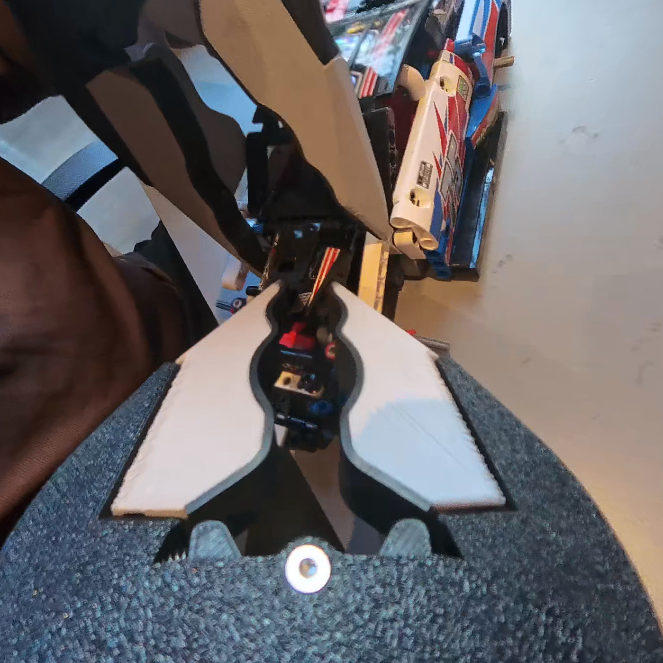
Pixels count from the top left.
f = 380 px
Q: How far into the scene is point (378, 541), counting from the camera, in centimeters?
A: 15.6 cm.
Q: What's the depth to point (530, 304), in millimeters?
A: 169 mm.
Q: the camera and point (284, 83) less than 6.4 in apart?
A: Yes.
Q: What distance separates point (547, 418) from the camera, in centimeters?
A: 15.1 cm.
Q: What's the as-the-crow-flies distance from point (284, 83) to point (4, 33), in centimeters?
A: 29.7 cm.
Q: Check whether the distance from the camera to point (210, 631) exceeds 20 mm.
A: Yes.
